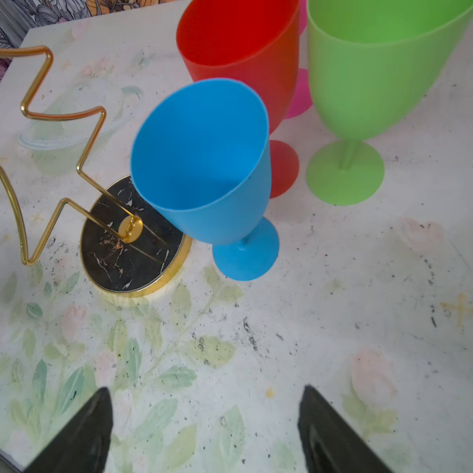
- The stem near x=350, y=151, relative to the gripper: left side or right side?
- right
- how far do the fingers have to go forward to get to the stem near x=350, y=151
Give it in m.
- around 0.212m
